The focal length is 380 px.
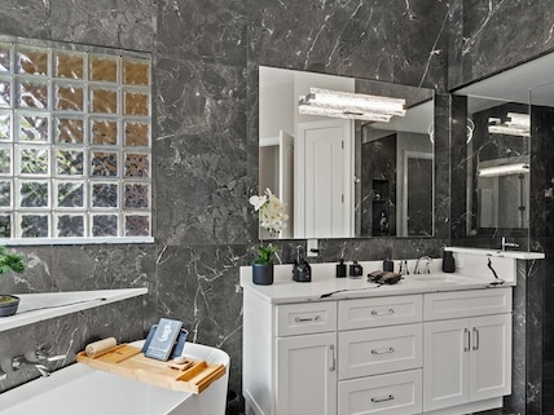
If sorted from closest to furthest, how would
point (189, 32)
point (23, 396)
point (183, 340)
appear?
point (23, 396) → point (183, 340) → point (189, 32)

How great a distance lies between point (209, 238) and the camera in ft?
7.75

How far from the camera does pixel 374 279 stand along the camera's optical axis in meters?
2.52

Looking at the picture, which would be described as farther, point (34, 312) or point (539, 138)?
point (539, 138)

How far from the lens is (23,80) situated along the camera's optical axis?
6.68 feet

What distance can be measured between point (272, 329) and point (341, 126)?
1502 millimetres

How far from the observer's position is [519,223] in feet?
9.77

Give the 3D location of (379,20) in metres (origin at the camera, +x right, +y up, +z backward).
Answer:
(0.74, 1.36, -2.90)

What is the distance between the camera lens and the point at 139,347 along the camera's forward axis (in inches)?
81.1

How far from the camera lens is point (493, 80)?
9.69ft

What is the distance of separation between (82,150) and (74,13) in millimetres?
767

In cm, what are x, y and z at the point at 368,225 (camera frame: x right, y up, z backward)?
(65, -14, -280)

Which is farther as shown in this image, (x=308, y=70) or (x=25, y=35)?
(x=308, y=70)

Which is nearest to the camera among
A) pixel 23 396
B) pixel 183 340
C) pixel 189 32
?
pixel 23 396

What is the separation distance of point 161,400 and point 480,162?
9.32ft

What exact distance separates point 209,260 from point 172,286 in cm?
27

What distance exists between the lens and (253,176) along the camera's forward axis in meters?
2.49

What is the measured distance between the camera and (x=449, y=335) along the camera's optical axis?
242 cm

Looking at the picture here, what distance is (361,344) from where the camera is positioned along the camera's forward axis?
2178 millimetres

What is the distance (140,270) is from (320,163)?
1379 mm

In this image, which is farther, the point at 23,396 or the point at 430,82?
the point at 430,82

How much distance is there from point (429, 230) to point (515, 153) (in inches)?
32.6

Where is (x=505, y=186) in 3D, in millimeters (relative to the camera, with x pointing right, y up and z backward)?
(1707, 147, -3023)
